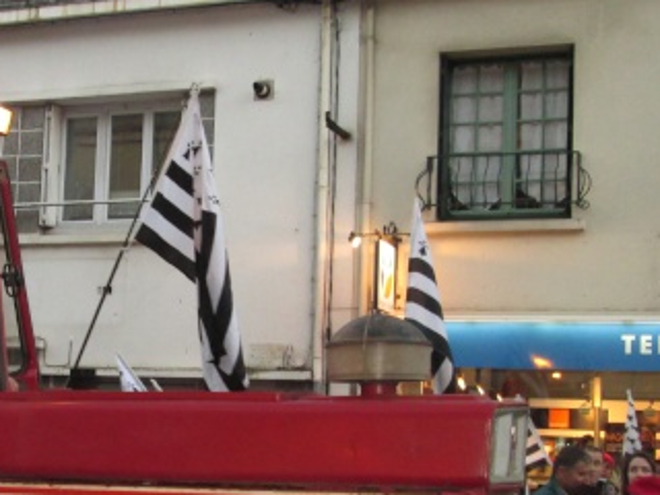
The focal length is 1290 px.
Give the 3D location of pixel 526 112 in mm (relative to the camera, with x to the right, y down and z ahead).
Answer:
(1744, -1206, 12158)

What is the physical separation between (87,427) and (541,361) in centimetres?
861

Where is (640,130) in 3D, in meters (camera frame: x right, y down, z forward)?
(2.64, -0.99, 11.75)

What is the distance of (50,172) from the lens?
12.6 meters

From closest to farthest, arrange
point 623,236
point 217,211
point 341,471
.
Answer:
point 341,471
point 217,211
point 623,236

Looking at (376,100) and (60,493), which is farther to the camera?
(376,100)

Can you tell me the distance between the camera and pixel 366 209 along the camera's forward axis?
12.0 meters

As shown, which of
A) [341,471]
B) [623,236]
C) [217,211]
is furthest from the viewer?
[623,236]

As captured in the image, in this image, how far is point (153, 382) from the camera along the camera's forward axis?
11207 mm

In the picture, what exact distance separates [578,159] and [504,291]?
1.30 m

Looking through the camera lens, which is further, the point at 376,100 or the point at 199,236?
the point at 376,100

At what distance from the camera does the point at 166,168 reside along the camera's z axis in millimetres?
8406

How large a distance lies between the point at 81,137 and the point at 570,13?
476 centimetres

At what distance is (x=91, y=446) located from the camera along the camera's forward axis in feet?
10.7

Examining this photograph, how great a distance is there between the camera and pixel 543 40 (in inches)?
470

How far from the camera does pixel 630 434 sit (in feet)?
33.4

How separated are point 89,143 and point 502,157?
159 inches

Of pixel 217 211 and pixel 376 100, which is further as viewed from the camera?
pixel 376 100

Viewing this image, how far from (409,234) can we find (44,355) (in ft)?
11.9

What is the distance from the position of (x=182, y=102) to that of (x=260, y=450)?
378 inches

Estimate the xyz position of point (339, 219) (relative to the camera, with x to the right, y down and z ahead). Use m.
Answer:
(0.07, -0.25, 11.98)

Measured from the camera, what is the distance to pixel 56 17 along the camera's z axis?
1256cm

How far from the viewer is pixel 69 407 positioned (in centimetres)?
325
